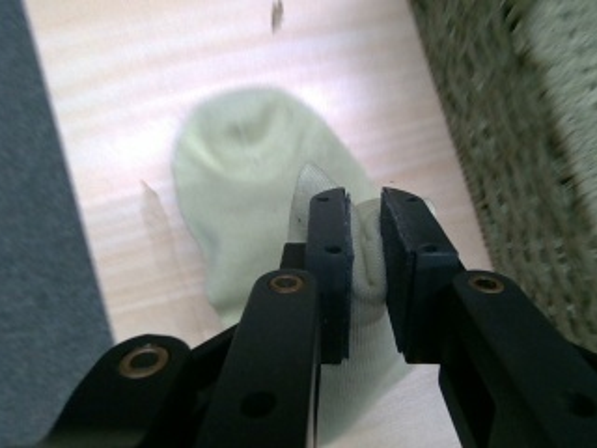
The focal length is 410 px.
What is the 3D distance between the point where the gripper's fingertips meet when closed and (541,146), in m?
0.07

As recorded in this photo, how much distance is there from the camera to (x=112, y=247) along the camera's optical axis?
0.18m

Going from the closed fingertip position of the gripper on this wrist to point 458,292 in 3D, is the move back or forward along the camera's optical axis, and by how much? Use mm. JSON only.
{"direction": "back", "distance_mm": 40}

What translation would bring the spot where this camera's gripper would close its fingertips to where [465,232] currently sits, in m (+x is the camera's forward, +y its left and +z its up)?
(0.077, -0.060, 0.002)

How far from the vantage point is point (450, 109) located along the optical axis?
18.6 cm

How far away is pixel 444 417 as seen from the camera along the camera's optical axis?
17.9cm

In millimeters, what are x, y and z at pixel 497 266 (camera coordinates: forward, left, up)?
(182, -93, -20)

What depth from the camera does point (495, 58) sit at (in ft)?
0.47

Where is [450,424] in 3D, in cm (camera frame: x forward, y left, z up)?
(17.8, -7.0, -9.2)

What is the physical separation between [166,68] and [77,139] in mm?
51

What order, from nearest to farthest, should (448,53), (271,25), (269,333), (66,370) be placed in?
(269,333), (448,53), (271,25), (66,370)

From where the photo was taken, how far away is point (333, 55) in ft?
0.64

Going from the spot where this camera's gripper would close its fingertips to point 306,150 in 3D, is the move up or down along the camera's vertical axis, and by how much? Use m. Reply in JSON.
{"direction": "up", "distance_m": 0.041}

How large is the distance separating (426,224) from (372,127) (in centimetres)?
11.0

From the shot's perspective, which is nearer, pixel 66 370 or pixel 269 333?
pixel 269 333

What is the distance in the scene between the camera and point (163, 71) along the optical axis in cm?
19.3

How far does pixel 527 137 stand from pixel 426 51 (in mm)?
80

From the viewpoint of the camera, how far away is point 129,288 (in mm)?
183

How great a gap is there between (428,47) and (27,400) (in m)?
0.90

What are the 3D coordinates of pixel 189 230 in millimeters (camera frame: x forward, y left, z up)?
(186, 48, -3)

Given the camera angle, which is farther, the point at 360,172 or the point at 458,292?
the point at 360,172

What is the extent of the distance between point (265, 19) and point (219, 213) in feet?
0.32

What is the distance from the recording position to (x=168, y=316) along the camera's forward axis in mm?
182

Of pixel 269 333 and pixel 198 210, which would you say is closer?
pixel 269 333

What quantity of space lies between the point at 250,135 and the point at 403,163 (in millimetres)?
73

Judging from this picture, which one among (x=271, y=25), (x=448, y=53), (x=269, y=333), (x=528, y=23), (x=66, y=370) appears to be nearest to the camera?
(x=269, y=333)

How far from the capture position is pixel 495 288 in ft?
0.24
